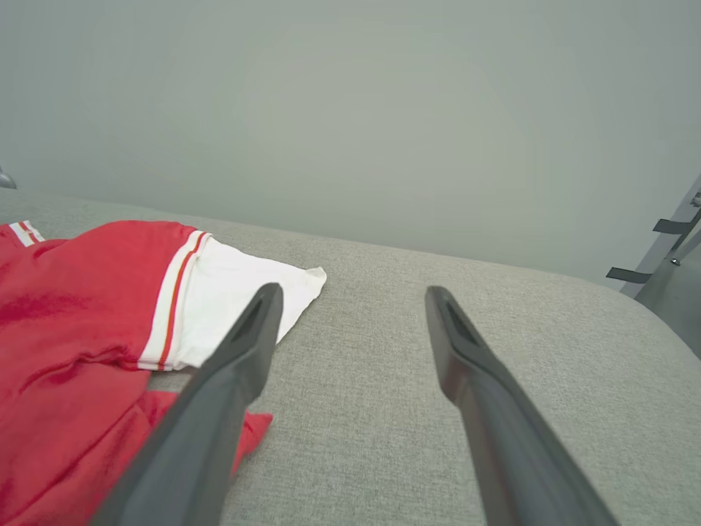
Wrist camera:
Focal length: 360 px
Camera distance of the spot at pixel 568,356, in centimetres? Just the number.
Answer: 28.6
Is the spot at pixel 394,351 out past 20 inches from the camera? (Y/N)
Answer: N.
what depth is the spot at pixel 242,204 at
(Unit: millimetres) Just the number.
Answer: 581
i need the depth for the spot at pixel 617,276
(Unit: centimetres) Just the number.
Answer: 56.9
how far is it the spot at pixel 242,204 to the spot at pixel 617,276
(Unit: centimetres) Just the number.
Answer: 60.9
